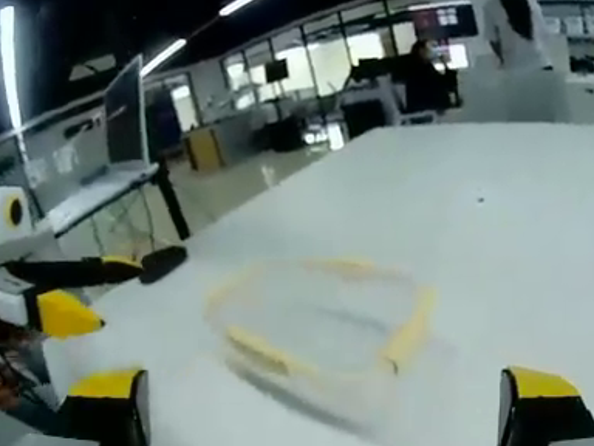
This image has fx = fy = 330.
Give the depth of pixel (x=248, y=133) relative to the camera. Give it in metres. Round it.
5.22 metres
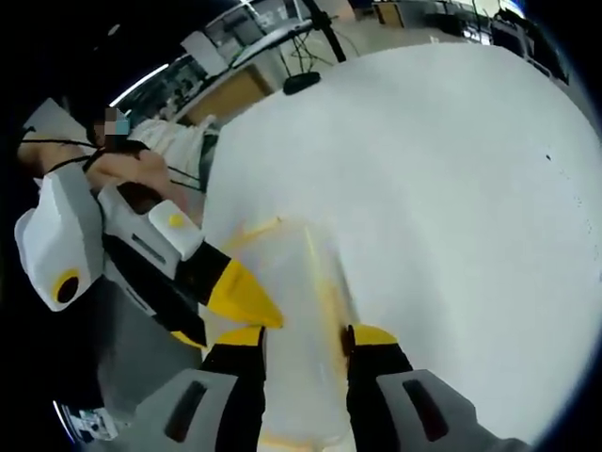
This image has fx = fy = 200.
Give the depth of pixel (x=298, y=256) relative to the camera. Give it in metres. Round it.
0.23 metres
